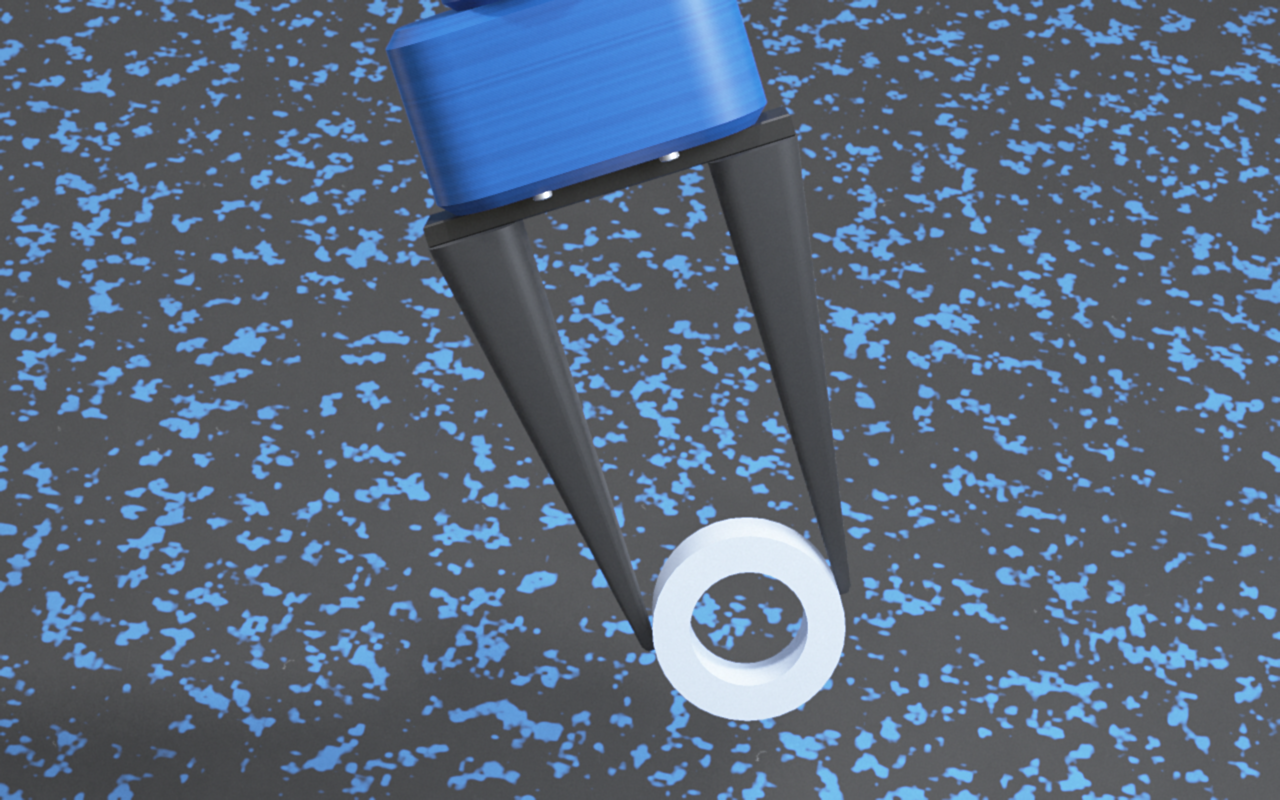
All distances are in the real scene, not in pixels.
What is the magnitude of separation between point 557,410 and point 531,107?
82mm

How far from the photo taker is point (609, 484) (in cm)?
108.9

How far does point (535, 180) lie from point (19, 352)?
0.547 m

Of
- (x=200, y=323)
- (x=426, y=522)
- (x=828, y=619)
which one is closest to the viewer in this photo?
(x=828, y=619)

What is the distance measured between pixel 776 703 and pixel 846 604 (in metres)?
0.354

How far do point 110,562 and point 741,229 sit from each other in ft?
1.510

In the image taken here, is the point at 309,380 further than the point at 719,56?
Yes

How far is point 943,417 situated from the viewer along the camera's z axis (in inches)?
44.75

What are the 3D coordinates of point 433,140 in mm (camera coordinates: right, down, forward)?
(-53, -66, 650)

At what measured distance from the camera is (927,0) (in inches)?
55.57

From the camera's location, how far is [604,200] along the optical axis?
124.8 centimetres

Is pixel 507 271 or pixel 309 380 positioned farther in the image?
pixel 309 380

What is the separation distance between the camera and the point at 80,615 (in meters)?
1.011

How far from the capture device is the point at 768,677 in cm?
69.3

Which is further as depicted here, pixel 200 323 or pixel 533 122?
pixel 200 323

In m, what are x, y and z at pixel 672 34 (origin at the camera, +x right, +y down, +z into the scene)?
(0.008, -0.092, 0.640)

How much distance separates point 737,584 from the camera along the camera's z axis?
3.435ft

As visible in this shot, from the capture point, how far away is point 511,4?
0.640 meters

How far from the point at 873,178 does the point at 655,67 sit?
645 mm

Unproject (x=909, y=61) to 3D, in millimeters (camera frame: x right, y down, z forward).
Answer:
(144, -181, 1362)

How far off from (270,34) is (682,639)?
2.416 feet

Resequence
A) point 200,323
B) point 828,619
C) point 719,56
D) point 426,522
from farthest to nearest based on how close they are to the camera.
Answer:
point 200,323, point 426,522, point 828,619, point 719,56

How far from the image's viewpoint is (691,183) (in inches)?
49.75
